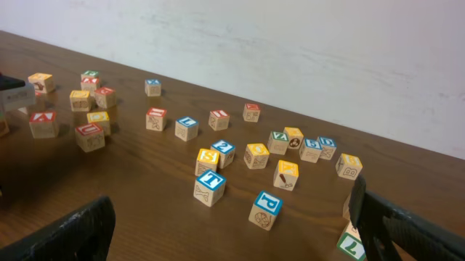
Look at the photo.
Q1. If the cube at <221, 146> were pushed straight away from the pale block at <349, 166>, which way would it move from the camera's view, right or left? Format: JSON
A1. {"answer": "left"}

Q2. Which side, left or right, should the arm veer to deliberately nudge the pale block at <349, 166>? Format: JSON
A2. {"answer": "right"}

